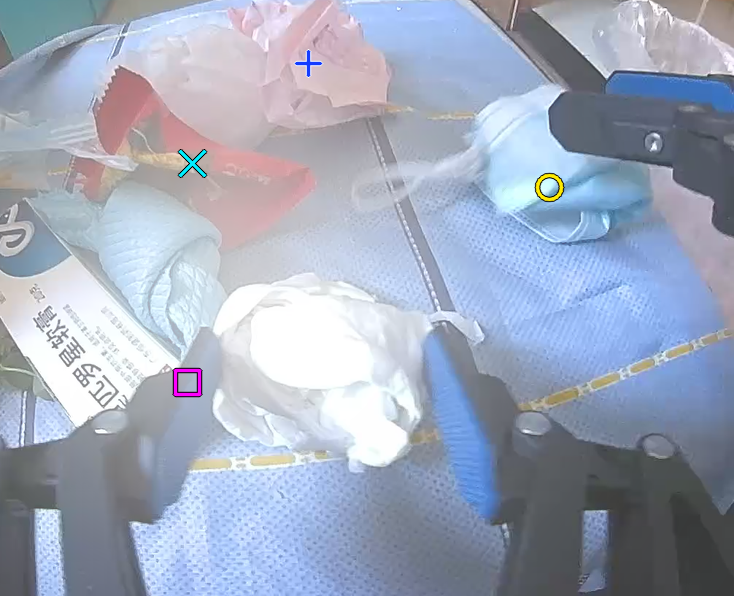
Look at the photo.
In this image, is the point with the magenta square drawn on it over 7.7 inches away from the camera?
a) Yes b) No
b
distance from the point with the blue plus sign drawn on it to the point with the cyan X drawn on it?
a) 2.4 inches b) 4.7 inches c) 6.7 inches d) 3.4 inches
a
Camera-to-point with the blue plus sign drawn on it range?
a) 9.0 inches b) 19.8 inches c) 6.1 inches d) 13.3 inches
c
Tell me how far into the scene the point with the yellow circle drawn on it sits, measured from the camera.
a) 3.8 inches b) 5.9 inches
b
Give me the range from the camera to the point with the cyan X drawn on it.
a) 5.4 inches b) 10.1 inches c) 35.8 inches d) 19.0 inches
a
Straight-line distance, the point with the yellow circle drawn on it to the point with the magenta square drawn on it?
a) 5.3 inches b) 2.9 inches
a
